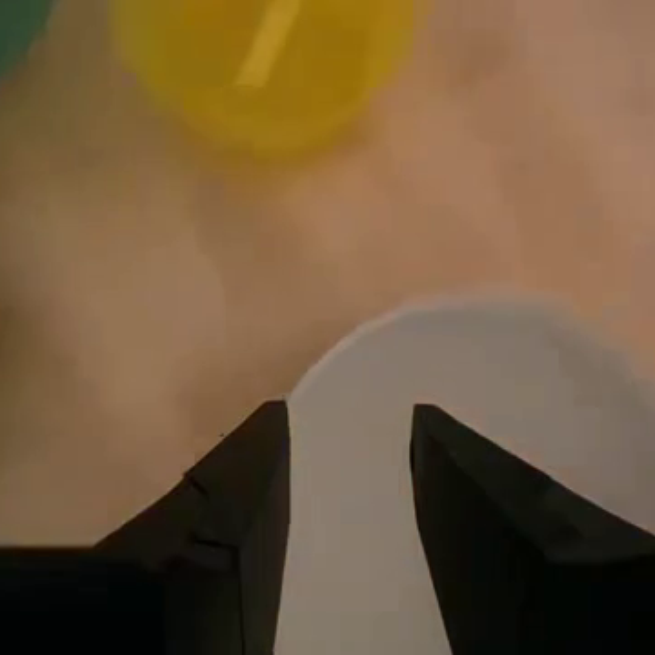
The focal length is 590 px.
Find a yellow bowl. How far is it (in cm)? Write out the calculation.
Location: (268, 70)
Edges: (141, 77), (386, 77)
Size in the image = 386 − 141 = 245 px
Real size ≈ 11.2 cm
Depth = focal length × real size ÷ size in the image = 590 × 11.2 ÷ 245 = 27.0 cm
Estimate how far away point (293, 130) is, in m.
0.268
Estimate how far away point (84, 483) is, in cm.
25.9
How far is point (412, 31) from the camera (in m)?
0.272
